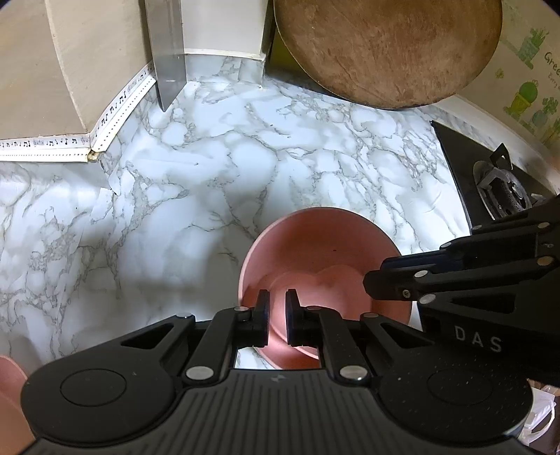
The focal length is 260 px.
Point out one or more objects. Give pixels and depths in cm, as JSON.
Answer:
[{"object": "pink round bowl", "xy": [315, 242], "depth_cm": 17.9}, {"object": "marble counter", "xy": [210, 175], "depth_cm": 29.3}, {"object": "pink heart-shaped dish", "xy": [329, 291], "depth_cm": 18.5}, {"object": "round wooden board", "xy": [385, 49], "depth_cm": 31.3}, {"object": "gas stove", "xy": [497, 189], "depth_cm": 35.7}, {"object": "steel cleaver", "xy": [168, 53], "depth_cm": 28.3}]

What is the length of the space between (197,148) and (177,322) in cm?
26.9

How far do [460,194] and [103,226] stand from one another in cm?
51.6

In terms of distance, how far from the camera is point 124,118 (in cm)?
24.7

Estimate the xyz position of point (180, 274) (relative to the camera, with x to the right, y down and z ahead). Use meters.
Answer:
(-0.091, 0.038, 0.235)

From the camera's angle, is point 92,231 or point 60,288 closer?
point 60,288

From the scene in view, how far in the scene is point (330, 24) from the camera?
28.4cm

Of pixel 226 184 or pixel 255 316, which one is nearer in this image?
pixel 255 316

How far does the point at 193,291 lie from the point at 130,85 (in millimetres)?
264

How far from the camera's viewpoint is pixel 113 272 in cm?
22.2

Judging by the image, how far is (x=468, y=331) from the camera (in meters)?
0.064

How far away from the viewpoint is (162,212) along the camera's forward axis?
26.2 centimetres

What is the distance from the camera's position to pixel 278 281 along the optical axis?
7.02 inches

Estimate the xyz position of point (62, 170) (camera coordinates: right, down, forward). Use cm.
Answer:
(-25.4, -7.5, 22.7)

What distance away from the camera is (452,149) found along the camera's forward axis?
41.9 centimetres

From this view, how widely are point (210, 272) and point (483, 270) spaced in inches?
8.57

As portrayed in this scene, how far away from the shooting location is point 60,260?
0.701ft

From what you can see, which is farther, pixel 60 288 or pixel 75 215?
pixel 75 215
